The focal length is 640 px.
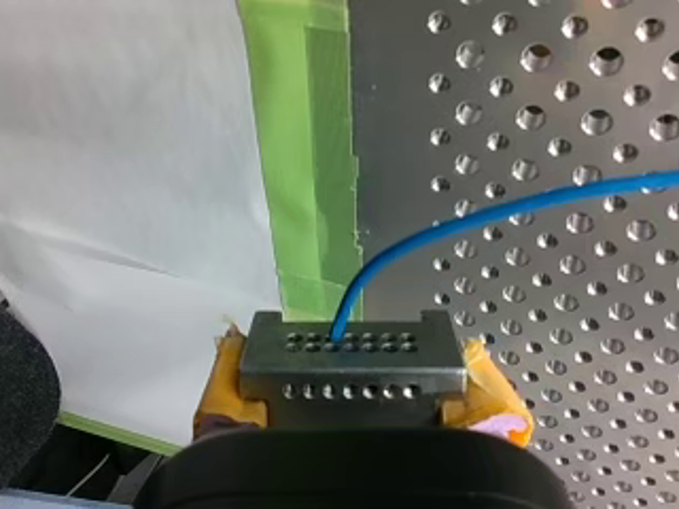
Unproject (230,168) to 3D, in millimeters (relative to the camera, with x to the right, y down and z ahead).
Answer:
(-48, -38, 282)

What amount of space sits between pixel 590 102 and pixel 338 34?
8.5cm

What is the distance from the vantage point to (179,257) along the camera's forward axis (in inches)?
13.48

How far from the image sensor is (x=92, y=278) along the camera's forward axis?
0.400 m

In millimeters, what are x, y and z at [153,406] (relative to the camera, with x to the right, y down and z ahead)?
(-137, 112, 469)

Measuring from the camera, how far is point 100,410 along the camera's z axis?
510 mm

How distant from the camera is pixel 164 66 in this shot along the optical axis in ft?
0.857

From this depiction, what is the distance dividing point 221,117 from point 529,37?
0.126m

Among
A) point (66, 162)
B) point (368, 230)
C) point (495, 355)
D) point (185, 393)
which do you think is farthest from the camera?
point (185, 393)

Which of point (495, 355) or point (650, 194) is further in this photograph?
point (495, 355)

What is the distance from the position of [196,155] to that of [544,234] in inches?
6.01

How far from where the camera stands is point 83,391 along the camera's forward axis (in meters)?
0.502

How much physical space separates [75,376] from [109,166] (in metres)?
0.239

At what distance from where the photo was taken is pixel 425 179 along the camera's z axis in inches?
9.57

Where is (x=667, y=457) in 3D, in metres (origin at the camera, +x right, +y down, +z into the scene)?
(0.152, 0.094, 0.295)

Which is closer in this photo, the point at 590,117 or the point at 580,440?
the point at 590,117

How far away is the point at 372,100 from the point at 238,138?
0.217 ft

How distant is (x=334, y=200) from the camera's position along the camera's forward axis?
0.880 feet

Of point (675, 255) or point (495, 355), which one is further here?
point (495, 355)

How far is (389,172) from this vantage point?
0.812ft

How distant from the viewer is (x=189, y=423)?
1.529 ft

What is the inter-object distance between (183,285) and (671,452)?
0.259 metres

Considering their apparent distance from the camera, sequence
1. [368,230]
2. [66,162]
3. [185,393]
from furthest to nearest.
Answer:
[185,393] → [66,162] → [368,230]
